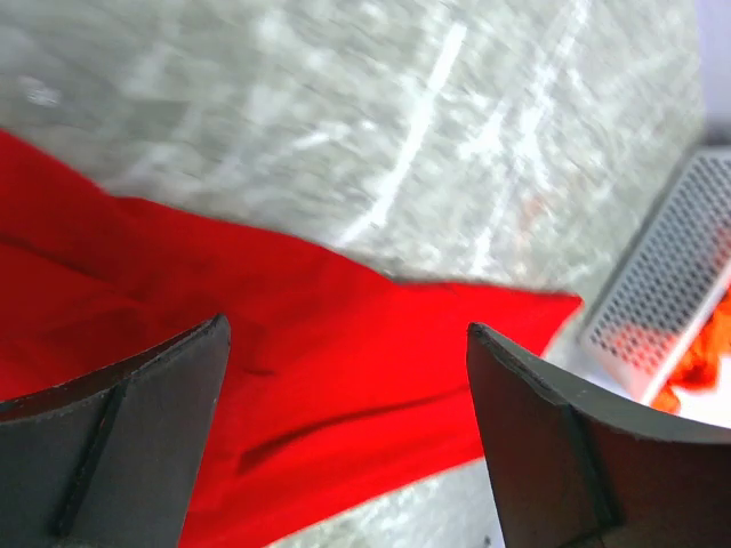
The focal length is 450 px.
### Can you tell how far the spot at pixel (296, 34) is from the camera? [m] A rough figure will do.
0.16 m

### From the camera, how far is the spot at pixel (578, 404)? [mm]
80 mm

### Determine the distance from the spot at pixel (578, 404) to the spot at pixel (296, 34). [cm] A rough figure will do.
15 cm

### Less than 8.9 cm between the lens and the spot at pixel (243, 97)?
no

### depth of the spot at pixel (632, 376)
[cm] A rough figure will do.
50 cm

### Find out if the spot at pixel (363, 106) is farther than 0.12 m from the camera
yes

